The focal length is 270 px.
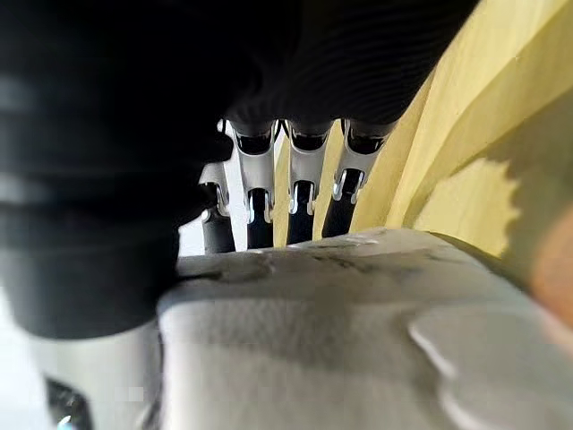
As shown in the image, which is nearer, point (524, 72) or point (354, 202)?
point (524, 72)

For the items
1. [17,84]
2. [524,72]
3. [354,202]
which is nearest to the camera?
[17,84]

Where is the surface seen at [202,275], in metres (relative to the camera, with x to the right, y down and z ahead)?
(-0.018, 0.012, 0.064)

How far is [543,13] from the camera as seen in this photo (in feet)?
0.245

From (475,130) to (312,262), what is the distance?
8.6 cm

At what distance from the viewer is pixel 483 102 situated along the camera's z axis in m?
0.099

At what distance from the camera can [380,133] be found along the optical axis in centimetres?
9.6

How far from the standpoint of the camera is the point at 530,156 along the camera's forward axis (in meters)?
0.078

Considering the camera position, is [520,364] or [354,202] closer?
[520,364]

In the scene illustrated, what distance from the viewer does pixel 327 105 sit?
0.215 feet

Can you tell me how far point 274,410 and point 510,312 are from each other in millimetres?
55

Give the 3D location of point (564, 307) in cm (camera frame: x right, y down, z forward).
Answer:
(7.0, 2.0, 6.4)

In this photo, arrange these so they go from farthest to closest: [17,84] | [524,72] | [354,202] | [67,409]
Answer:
[354,202] > [524,72] > [67,409] > [17,84]

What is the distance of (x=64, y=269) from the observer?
0.044 m

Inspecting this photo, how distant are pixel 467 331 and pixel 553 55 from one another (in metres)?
0.081

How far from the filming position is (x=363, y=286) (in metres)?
0.064

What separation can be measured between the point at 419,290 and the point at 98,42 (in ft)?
0.241

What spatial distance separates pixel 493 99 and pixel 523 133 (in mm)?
20

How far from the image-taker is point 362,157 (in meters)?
0.109

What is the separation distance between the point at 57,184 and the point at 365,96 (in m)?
0.065

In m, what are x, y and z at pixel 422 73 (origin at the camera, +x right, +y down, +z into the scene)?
(0.034, -0.036, 0.063)

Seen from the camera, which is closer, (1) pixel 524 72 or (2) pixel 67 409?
(2) pixel 67 409

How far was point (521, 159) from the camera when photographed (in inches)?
3.18
